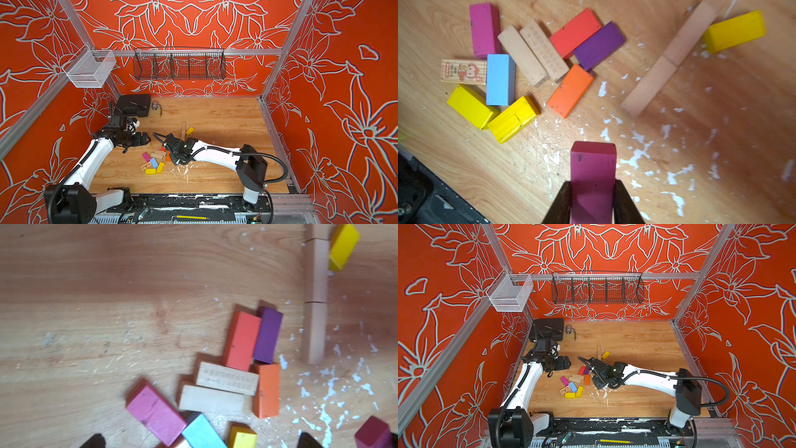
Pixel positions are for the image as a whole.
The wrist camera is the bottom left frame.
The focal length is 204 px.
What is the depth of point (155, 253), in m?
0.213
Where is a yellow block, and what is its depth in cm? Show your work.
Location: (343, 245)
Endpoints: (329, 240), (351, 252)
Size in pixels = √((351 − 329)² + (252 − 240)²) = 25 px
True size ≈ 3.5 cm
Distance = focal length × true size ÷ size in pixels = 204 × 3.5 ÷ 25 = 28.6 cm
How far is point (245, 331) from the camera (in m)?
0.235
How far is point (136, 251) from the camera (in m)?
0.207
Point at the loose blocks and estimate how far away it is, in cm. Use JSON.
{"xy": [211, 400], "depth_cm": 22.5}
